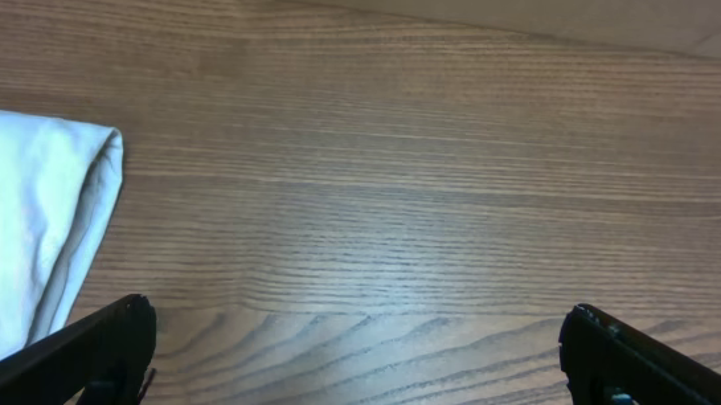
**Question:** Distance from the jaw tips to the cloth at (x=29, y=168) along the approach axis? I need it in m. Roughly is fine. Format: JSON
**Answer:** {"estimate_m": 0.14}

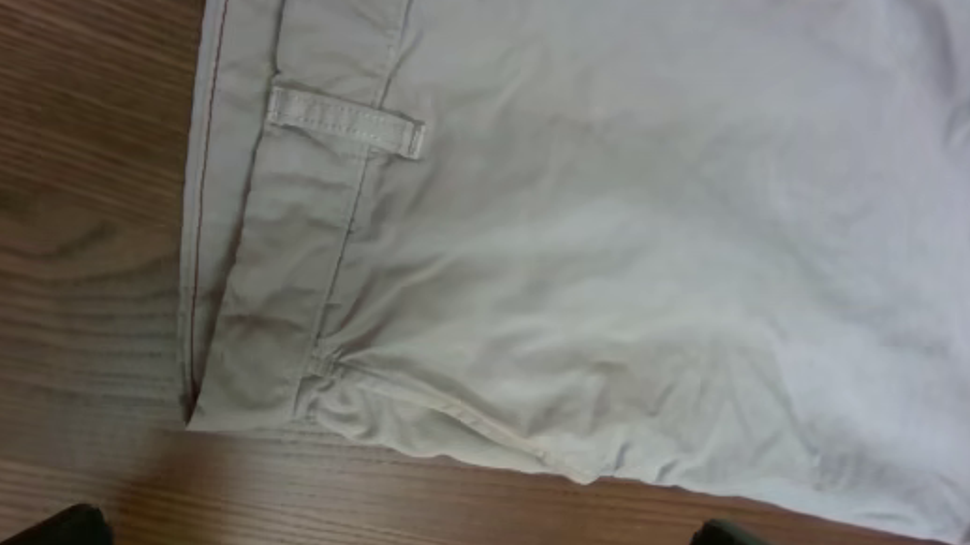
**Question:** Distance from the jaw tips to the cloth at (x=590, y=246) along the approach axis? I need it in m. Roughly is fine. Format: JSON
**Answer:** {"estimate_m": 0.17}

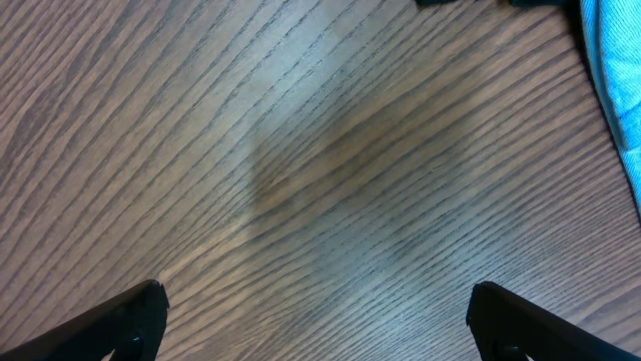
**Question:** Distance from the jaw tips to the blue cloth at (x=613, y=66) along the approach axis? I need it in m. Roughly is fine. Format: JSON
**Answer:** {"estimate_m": 0.08}

